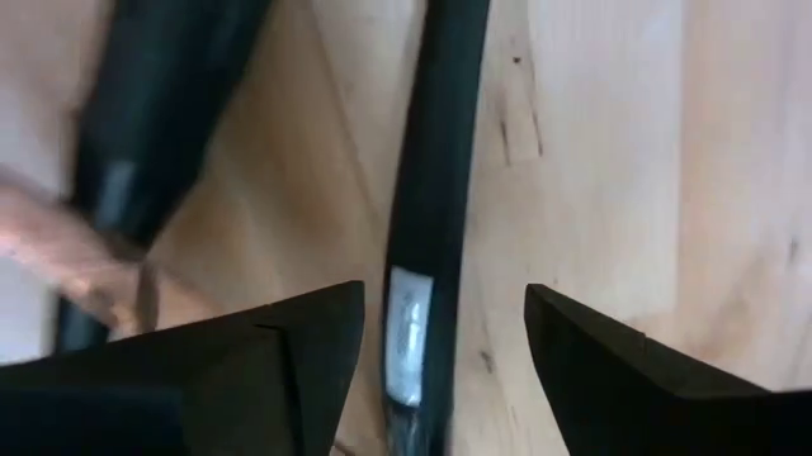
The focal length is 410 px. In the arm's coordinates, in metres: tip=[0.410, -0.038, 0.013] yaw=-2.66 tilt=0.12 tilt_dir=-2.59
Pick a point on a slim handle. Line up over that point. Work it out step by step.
Slim handle: at (432, 190)
Going straight down, the gripper lands at: (446, 299)
Gap right in the picture ≈ -0.003 m
Gap up in the picture ≈ 0.029 m
Picture right, in the arm's axes = (cos(yaw), sin(yaw)) = (cos(-2.66), sin(-2.66)) = (-0.886, -0.463)
Picture up, in the arm's axes = (-sin(yaw), cos(yaw)) = (0.463, -0.886)
Move = gap right * picture right + gap up * picture up = -0.003 * (-0.886, -0.463) + 0.029 * (0.463, -0.886) = (0.016, -0.024) m
Target = tip + move = (0.410, -0.038) + (0.016, -0.024) = (0.426, -0.062) m
Distance to move = sqrt(0.016^2 + (-0.024)^2) = 0.029 m
Lined up before the move (within 0.02 m)? 0.029 >= 0.02, so no
